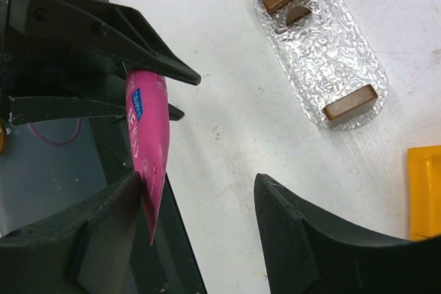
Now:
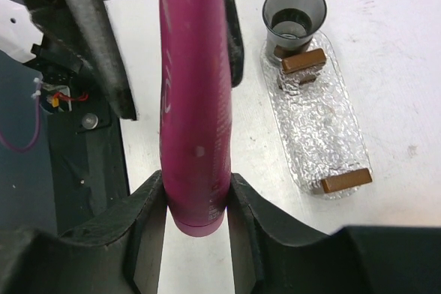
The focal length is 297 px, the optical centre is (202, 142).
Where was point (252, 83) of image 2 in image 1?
[251, 35]
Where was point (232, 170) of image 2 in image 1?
[248, 123]
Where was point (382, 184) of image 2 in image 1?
[407, 100]
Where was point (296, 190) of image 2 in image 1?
[313, 128]
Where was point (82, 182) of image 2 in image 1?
[124, 164]
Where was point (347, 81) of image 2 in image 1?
[348, 2]
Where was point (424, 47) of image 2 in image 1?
out of view
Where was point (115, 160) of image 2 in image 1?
hidden
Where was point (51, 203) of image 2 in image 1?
[105, 187]
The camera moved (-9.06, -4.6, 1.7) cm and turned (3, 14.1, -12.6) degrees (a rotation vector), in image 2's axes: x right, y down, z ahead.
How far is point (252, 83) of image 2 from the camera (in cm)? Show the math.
Same point in image 1: (251, 35)
Lens distortion: small
Corrected for the turn = (251, 35) rotated by (-3, -14.1, 12.6) degrees = (197, 59)
Disparity in x = 197 - 252 = -55 px
Pixels from centre = 197 - 202 = -5 px
Depth = (focal length * move right - pixels from centre * move ahead) / disparity = (297 * (-9.06) - (-5) * 1.7) / (-55) = (-2690.82 - (-8.5)) / (-55) = -2682.32 / (-55) = 48.8 cm
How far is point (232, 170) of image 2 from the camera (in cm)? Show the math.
Same point in image 1: (248, 123)
Lens distortion: small
Corrected for the turn = (248, 123) rotated by (-3, -14.1, 12.6) degrees = (176, 141)
Disparity in x = 176 - 232 = -56 px
Pixels from centre = 176 - 202 = -26 px
Depth = (focal length * move right - pixels from centre * move ahead) / disparity = (297 * (-9.06) - (-26) * 1.7) / (-56) = (-2690.82 - (-44.2)) / (-56) = -2646.62 / (-56) = 47.3 cm
